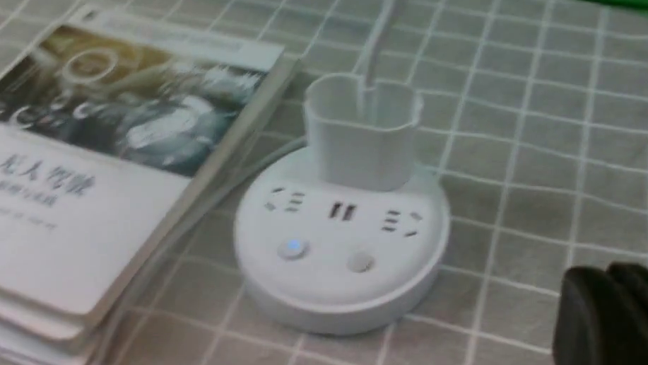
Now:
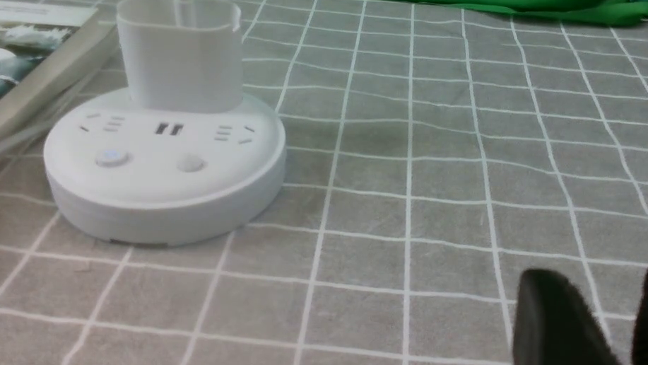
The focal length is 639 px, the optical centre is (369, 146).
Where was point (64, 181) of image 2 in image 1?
[250, 268]
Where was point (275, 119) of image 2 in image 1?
[441, 200]
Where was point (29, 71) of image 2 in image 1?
[224, 131]
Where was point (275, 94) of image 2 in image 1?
[442, 140]
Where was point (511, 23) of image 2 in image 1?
out of view
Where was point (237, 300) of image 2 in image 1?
out of view
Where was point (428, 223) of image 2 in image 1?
hidden
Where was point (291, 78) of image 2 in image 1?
[460, 121]
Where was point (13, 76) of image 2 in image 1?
[210, 137]
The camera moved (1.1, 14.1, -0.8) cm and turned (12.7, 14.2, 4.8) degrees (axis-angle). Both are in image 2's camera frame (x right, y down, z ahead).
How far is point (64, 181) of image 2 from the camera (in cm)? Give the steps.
Match in image 1: (250, 268)
Lens distortion: small
Without the rotation = (250, 268) rotated by (-12.7, -14.2, -4.8) degrees = (77, 461)
Shift in y = 461 − 181 = 280 px
Pixels from centre = 461 − 146 = 315 px
Depth = (focal length × move down − pixels from centre × move ahead) / shift = (639 × 14.1 − 315 × (-0.8)) / 280 = (9009.9 − (-252)) / 280 = 9261.9 / 280 = 33.1 cm
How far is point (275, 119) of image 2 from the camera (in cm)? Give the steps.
Match in image 1: (441, 200)
Lens distortion: small
Without the rotation = (441, 200) rotated by (-12.7, -14.2, -4.8) degrees = (292, 349)
Shift in y = 349 − 119 = 230 px
Pixels from centre = 349 − 146 = 203 px
Depth = (focal length × move down − pixels from centre × move ahead) / shift = (639 × 14.1 − 203 × (-0.8)) / 230 = (9009.9 − (-162.4)) / 230 = 9172.3 / 230 = 39.9 cm
